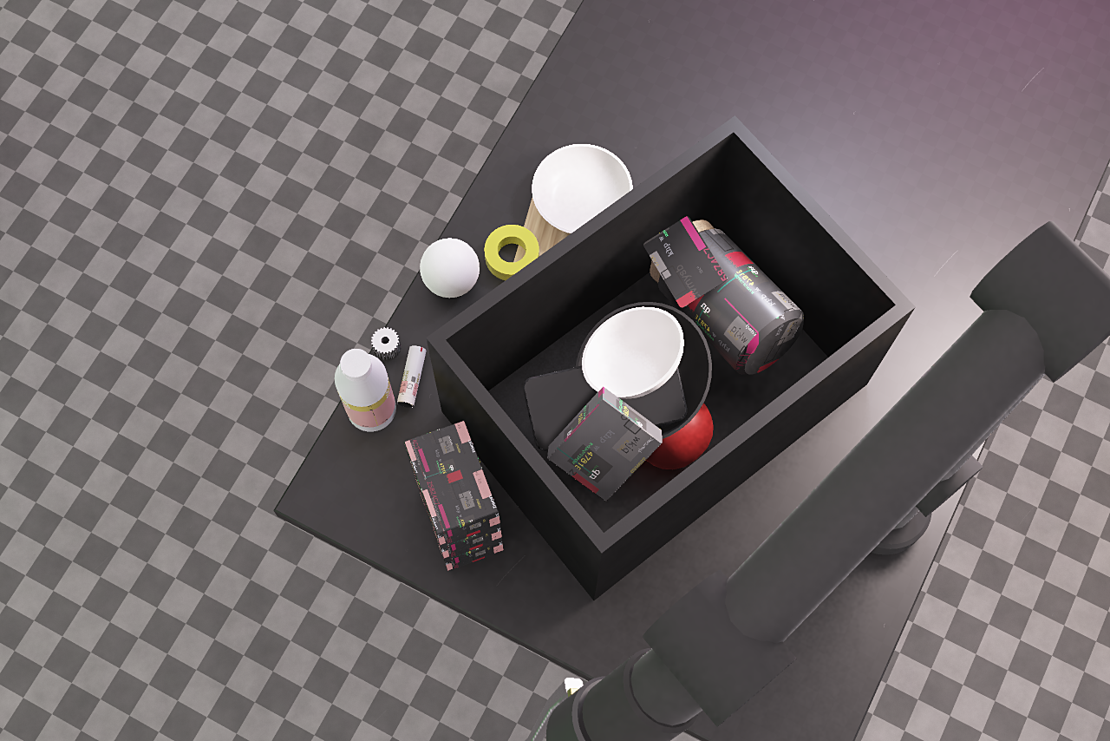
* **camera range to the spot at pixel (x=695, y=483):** 4.4 feet.
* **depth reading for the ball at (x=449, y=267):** 5.1 feet.
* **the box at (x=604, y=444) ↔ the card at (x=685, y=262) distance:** 0.7 feet.
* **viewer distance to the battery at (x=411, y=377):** 5.1 feet.
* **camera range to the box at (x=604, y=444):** 4.5 feet.
